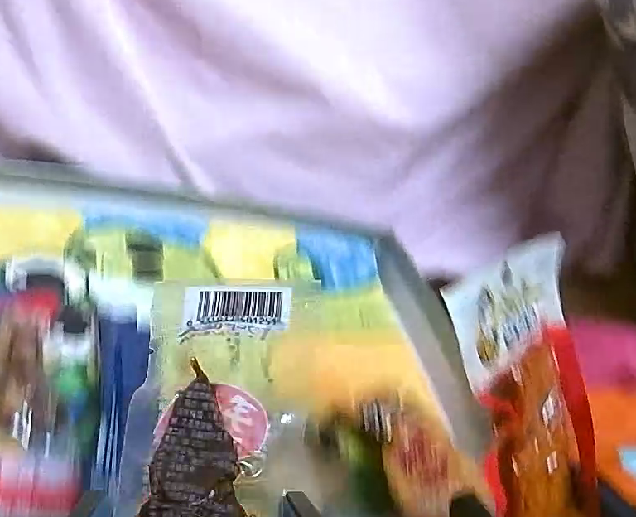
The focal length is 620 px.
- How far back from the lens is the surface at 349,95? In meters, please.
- 0.442 m, roughly.
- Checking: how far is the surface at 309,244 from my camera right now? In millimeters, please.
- It's about 469 mm away.
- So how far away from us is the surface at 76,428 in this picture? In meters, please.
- 0.261 m.
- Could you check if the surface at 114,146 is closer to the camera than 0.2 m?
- No.
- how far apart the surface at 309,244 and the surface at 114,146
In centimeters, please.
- Approximately 16.0 cm.
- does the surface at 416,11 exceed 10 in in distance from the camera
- Yes.
